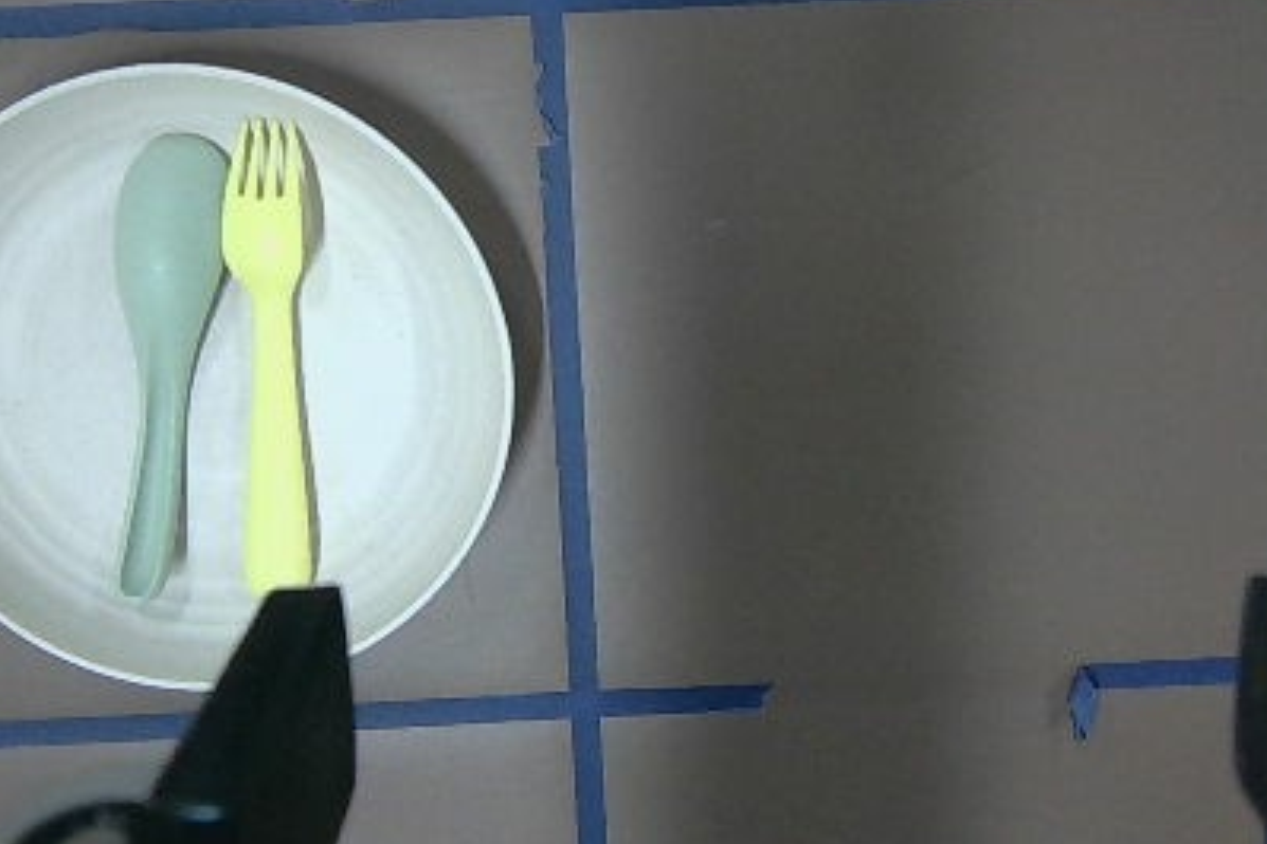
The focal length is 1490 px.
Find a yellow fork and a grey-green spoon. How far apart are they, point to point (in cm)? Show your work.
Yellow fork: pixel (265, 226), depth ≈ 46.1 cm
Grey-green spoon: pixel (166, 220), depth ≈ 46.3 cm
Difference across the image ≈ 3.1 cm
Depth difference = 46.3 - 46.1 = 0.2 cm
Total distance = √(difference across the image² + depth difference²) = √(3.1² + 0.2²) = 3.1 cm
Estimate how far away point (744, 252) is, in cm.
48.0
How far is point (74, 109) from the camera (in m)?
0.455
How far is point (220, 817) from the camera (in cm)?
10.9
